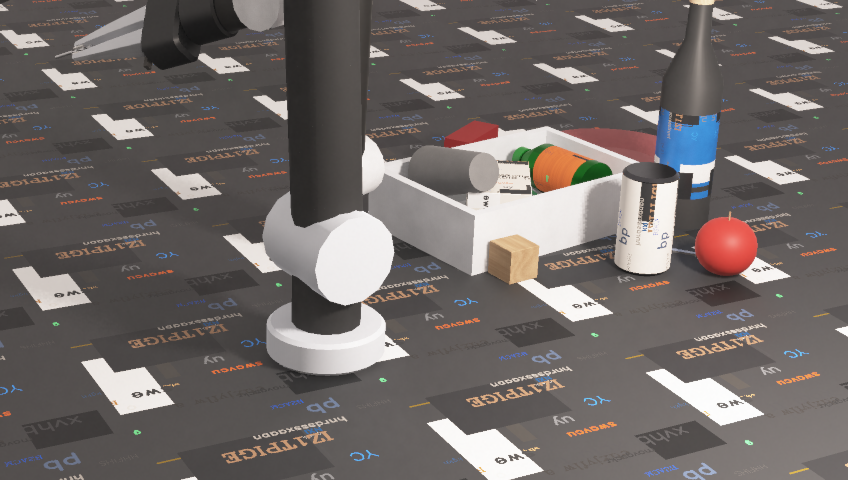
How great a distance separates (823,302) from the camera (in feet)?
5.944

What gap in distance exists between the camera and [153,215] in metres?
1.977

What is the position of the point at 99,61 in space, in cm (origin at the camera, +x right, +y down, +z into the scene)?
(-53.3, -29.3, 260.2)

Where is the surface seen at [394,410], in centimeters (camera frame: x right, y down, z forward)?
(-2.9, 16.5, 153.0)

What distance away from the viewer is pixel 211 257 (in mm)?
1861

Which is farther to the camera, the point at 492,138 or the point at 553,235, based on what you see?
the point at 492,138

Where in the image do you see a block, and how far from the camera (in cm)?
[513, 259], 181.2 cm

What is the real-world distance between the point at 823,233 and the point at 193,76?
1.057 meters

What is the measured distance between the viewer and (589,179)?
1.966m

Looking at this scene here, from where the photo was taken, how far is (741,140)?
2353 millimetres

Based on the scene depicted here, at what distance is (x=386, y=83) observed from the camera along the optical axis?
100.46 inches

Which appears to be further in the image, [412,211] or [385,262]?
[412,211]

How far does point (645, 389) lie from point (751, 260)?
329 millimetres

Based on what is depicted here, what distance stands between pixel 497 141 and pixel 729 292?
39.8cm

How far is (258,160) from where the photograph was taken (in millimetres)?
2183

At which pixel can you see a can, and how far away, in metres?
[646,218], 1.830 metres

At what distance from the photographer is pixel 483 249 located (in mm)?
1840

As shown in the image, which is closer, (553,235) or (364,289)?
(364,289)

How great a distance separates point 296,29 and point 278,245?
9.06 inches
